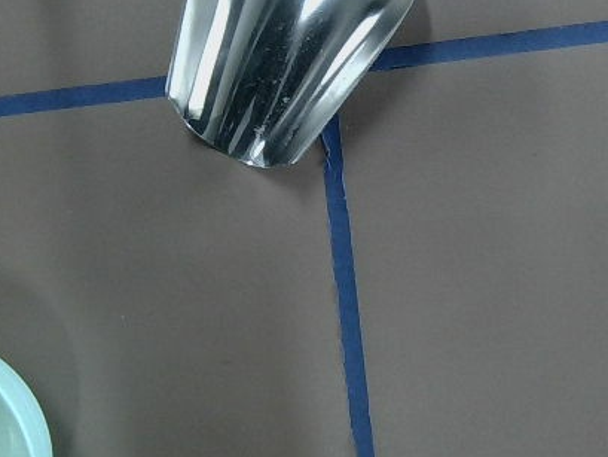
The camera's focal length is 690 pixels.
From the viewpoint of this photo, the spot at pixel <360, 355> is 336 mm away.
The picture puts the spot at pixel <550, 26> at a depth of 318 mm.
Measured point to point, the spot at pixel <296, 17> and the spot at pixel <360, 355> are 163 mm apart.
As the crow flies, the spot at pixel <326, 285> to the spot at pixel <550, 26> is 163 mm.
